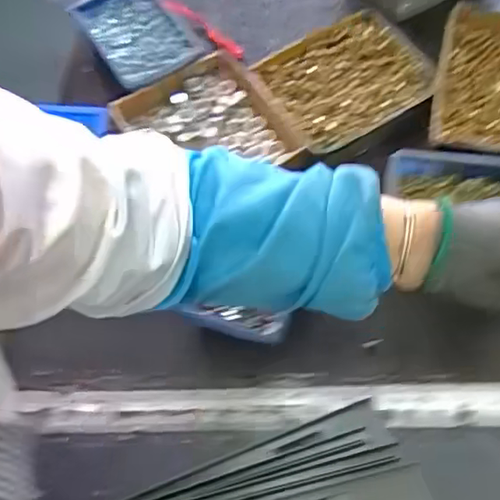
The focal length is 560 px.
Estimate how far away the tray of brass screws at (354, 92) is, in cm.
60.4
